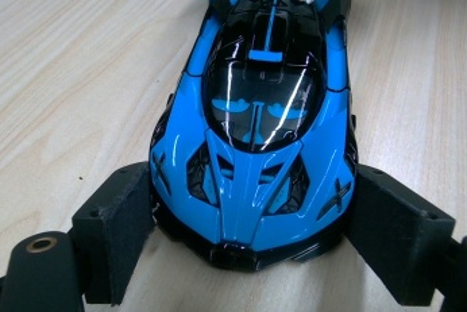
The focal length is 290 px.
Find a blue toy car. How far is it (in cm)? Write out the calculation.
Pixel: (253, 158)
Endpoints: (153, 135), (352, 135)
Size in pixels = 352 - 153 = 199 px
Physical size ≈ 5.9 cm
Distance from the camera = focal length * physical size / size in pixels = 290 * 5.9 / 199 = 8.6 cm
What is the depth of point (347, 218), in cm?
8.4
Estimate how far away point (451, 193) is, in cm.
10.8
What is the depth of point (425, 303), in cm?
6.7
